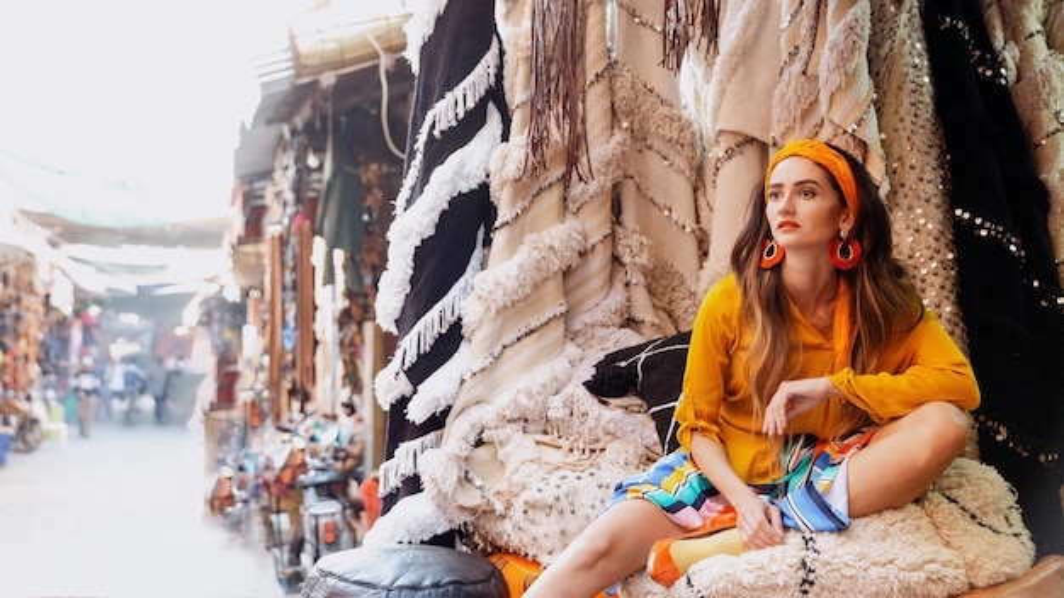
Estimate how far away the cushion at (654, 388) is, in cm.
207.8
